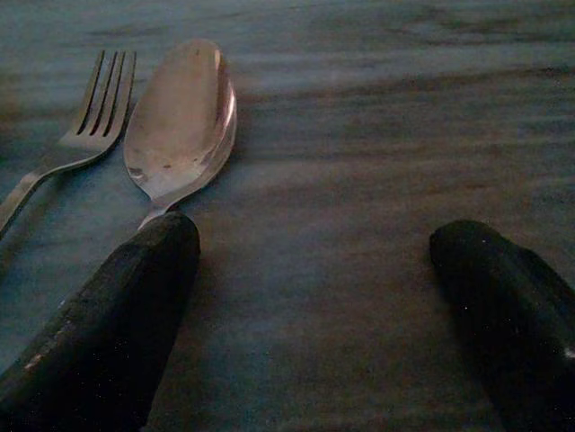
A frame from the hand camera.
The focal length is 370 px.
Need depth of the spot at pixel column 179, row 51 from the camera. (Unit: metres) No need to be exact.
0.13 metres.
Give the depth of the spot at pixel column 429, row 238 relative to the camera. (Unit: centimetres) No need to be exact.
10 centimetres.
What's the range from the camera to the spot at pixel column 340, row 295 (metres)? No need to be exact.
0.09 metres.
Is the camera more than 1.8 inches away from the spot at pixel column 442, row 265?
Yes.
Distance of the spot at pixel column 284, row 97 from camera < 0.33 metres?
Yes.
